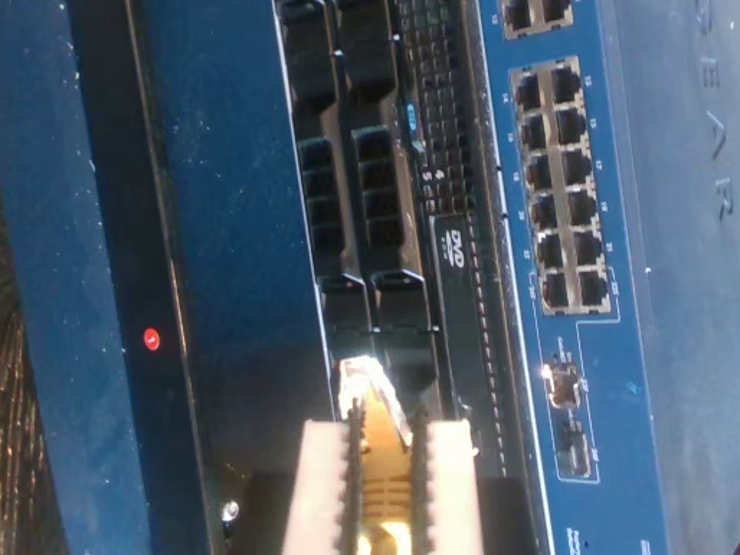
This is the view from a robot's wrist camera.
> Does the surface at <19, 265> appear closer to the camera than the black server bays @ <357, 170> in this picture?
No
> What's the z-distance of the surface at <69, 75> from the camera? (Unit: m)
0.434 m
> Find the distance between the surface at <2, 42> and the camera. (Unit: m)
0.405 m
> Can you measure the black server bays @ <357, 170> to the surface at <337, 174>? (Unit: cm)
1.0 cm
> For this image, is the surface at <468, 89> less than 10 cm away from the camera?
No
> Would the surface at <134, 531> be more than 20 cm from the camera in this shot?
Yes
